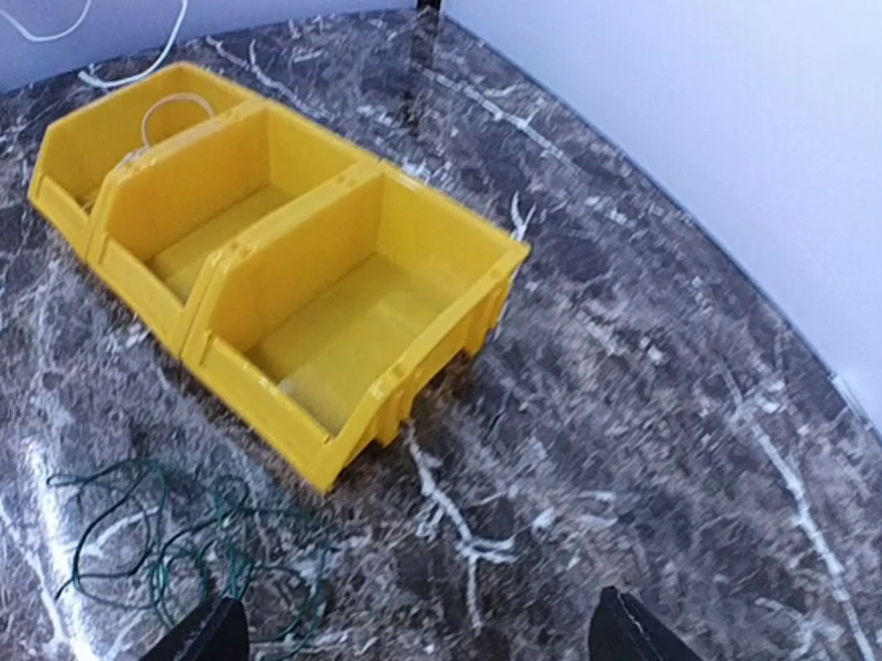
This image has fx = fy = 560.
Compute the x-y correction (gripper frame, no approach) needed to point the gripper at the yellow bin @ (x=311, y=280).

left by 2.8 inches and down by 1.2 inches

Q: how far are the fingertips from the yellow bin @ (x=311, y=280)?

11.5 inches

